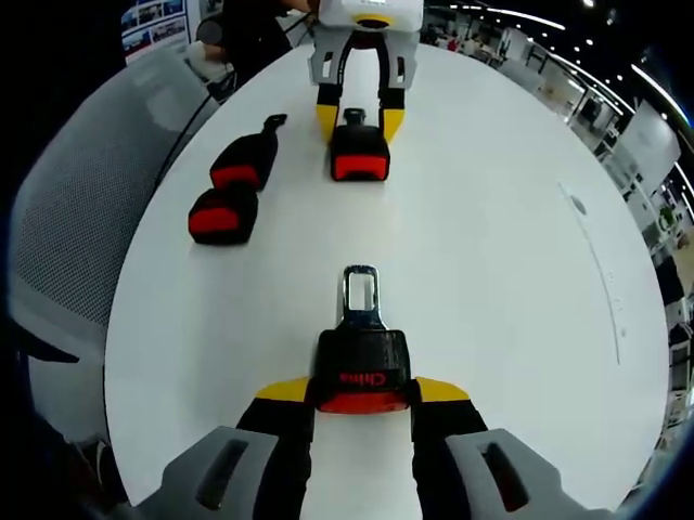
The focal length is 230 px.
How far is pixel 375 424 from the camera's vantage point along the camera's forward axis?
119mm

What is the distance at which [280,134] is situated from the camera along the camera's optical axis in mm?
234

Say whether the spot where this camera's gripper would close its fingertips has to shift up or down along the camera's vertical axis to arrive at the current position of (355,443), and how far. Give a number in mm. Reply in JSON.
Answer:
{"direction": "down", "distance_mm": 44}

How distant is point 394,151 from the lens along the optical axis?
22.5 centimetres

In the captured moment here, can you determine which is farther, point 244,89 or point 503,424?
point 244,89

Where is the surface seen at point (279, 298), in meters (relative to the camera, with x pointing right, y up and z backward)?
(-0.051, -0.019, -0.150)

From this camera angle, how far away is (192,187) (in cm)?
19.4

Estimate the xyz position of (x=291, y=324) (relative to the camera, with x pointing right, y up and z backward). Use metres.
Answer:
(-0.041, -0.035, -0.143)

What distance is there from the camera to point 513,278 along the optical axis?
166 mm

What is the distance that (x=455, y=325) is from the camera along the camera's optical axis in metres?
0.148

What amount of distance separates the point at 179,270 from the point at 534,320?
304 millimetres

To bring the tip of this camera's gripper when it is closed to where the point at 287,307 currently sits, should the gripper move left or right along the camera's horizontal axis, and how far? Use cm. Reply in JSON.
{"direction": "left", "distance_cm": 4.8}

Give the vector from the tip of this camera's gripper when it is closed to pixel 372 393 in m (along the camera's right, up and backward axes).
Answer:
(0.005, 0.000, 0.022)

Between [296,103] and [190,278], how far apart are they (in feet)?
0.971

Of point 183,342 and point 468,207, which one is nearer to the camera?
point 183,342

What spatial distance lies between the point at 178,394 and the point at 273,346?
0.296 ft

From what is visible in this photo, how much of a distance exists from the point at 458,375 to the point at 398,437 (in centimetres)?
5.7

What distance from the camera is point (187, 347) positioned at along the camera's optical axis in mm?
129

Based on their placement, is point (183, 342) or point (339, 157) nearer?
point (183, 342)

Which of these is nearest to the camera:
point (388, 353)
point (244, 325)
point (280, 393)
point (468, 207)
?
point (280, 393)

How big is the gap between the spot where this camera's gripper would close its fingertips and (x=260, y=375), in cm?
6.3

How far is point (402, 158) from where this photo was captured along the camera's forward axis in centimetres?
22.0

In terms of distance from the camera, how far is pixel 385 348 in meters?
0.116

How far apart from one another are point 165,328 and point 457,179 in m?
0.304

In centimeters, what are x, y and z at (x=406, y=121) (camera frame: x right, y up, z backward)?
(7.0, 20.2, -26.1)

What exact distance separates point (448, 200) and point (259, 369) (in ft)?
0.682

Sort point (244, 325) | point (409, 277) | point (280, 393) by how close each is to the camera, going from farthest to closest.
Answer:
point (409, 277), point (244, 325), point (280, 393)
